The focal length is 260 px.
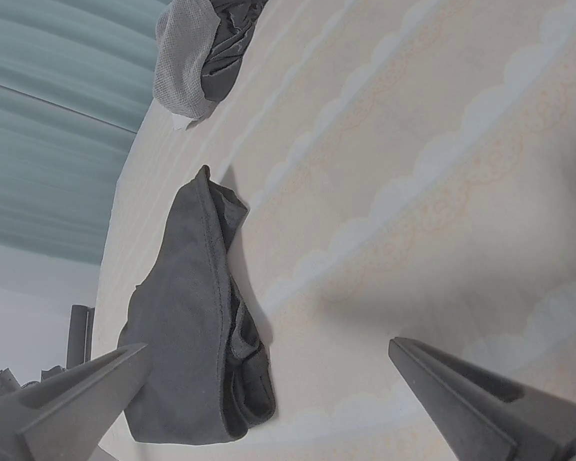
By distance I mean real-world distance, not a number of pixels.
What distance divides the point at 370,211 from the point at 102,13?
161.0 centimetres

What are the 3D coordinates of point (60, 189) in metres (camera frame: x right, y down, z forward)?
(-1.677, -0.289, 1.485)

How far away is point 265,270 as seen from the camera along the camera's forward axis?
0.172 meters

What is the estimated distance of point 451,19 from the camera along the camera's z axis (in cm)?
10.0

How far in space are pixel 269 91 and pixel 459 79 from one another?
0.169 metres

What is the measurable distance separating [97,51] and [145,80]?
32.1 cm

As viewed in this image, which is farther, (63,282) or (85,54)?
(63,282)

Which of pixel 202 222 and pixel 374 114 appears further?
pixel 202 222

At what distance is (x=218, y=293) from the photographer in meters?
0.173

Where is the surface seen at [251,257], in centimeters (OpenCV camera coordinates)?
(-2.6, 1.9, 18.6)

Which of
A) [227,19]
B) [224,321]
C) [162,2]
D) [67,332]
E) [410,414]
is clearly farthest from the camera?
[67,332]

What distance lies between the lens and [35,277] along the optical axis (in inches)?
67.84

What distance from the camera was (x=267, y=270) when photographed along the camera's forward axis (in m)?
0.171

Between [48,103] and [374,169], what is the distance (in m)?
1.861

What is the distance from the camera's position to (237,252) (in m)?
0.198

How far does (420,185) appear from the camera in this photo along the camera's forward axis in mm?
106

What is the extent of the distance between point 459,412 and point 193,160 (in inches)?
14.20

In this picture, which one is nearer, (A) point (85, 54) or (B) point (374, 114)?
(B) point (374, 114)

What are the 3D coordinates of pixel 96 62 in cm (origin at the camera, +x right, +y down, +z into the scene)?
(-103.1, -91.1, 101.9)

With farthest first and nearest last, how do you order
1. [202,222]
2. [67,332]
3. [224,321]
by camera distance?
[67,332], [202,222], [224,321]

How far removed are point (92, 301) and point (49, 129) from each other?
1624 millimetres

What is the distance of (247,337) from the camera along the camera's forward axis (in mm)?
153

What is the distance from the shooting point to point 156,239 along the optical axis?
39.0 centimetres
